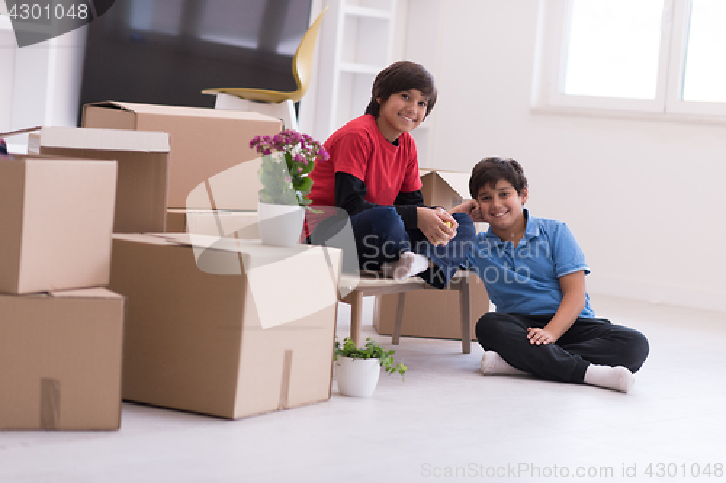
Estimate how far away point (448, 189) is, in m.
5.76
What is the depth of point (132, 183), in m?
3.90
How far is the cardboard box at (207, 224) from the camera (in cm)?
428.1
